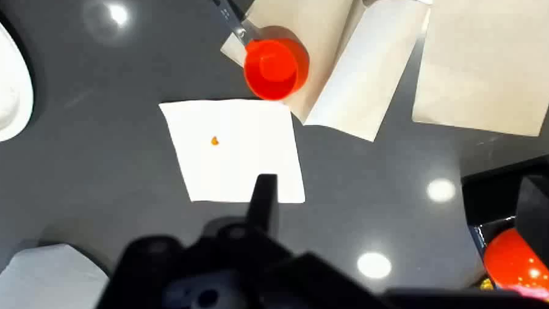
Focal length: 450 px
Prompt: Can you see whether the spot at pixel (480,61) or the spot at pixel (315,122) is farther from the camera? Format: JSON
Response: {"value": "spot at pixel (315,122)"}

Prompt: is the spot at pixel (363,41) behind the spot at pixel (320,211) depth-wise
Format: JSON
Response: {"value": false}

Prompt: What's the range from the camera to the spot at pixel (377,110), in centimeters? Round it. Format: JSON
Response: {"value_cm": 49}

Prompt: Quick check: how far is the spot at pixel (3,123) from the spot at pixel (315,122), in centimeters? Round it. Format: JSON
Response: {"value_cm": 43}

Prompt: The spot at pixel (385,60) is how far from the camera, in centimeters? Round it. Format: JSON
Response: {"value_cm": 45}

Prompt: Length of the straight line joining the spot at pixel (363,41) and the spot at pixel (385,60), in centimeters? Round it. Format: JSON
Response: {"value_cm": 3}

